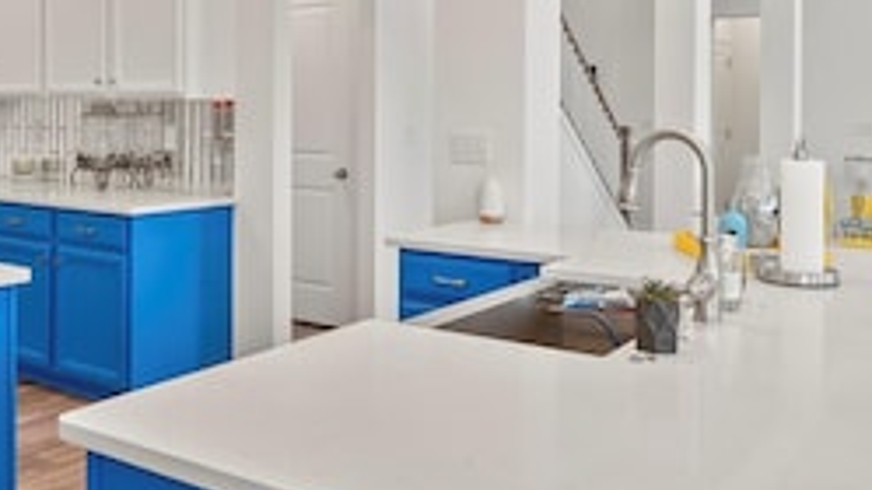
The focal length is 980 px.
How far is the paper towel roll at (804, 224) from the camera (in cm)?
230.9
